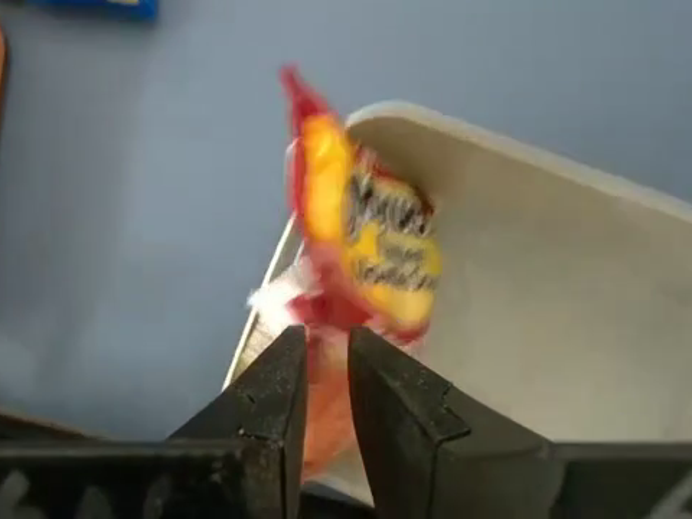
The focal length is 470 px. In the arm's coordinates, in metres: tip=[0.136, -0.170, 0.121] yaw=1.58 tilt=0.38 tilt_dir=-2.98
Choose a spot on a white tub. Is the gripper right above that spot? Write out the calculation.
White tub: at (570, 289)
Spot straight below the gripper: (321, 309)
Error right in the picture: about 0.121 m
Error up in the picture: about 0.011 m
Picture right, in the arm's axes = (cos(yaw), sin(yaw)) = (cos(1.58), sin(1.58)) = (-0.009, 1.000)
Picture up, in the arm's axes = (-sin(yaw), cos(yaw)) = (-1.000, -0.009)
Move = error right * picture right + error up * picture up = 0.121 * (-0.009, 1.000) + 0.011 * (-1.000, -0.009) = (-0.012, 0.121) m
Target = tip + move = (0.136, -0.170) + (-0.012, 0.121) = (0.124, -0.049) m
Distance to move = sqrt((-0.012)^2 + 0.121^2) = 0.122 m
Lined up (within 0.02 m)? 0.122 >= 0.02, so no
